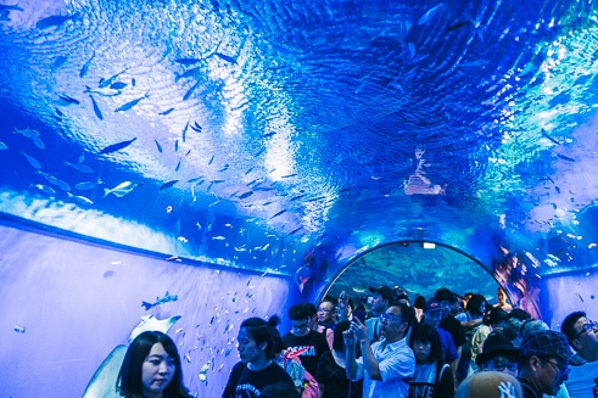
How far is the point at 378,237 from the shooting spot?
17.5m

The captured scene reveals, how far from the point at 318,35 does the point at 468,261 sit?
33.4 meters

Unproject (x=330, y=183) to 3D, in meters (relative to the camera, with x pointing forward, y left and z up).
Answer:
(9.76, -0.67, 0.31)

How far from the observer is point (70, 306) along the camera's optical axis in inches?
231

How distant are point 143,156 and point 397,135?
3.66 metres

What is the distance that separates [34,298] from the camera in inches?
209

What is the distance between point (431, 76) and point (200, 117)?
283 centimetres

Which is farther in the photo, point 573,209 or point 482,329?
point 573,209

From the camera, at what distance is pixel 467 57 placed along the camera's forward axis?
5092 millimetres

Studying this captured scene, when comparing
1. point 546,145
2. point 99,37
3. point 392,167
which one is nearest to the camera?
point 99,37

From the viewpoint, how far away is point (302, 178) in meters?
9.12

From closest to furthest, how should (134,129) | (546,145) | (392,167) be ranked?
(134,129) → (546,145) → (392,167)

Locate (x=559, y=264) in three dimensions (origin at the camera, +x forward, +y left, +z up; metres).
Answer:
(11.90, -6.83, -1.72)

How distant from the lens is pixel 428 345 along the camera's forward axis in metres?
4.74

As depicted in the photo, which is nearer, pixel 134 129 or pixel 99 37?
pixel 99 37

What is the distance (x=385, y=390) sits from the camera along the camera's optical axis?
14.9ft

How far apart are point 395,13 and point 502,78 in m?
1.79

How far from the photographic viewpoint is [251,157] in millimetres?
7732

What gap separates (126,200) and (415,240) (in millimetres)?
13571

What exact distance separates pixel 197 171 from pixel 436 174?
464 centimetres

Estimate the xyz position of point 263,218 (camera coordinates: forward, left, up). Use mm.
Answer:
(10584, 713, -427)

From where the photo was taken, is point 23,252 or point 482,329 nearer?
point 23,252

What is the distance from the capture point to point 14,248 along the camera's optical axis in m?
5.08
